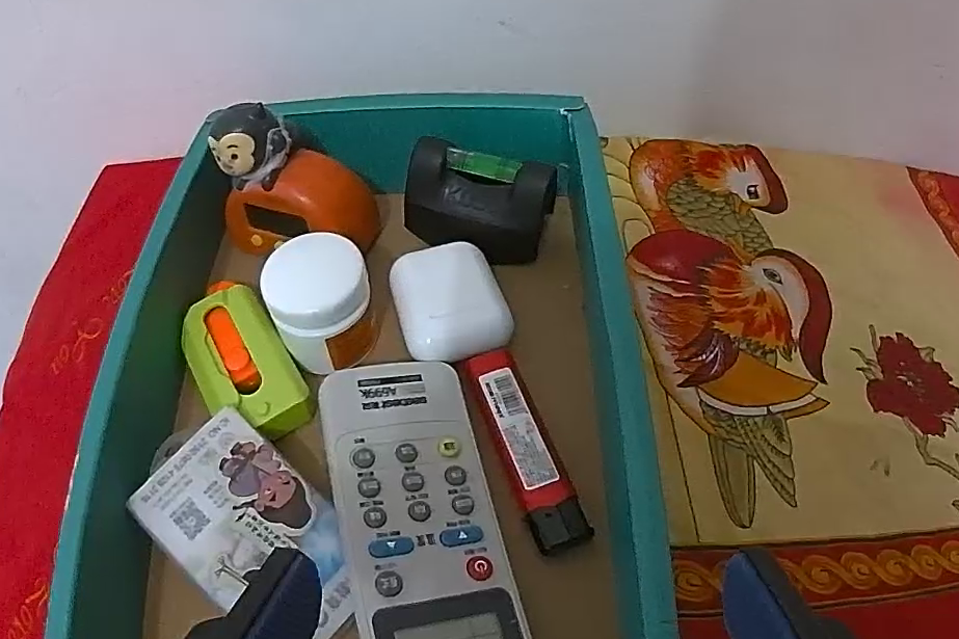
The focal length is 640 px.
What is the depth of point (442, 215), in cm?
26.6
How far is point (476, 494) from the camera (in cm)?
21.4
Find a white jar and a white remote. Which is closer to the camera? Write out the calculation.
White jar: at (313, 285), depth ≈ 22.3 cm
White remote: at (440, 613), depth ≈ 18.9 cm
Comparison: 18.9 < 22.3
Closer: white remote
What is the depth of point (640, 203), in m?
0.319
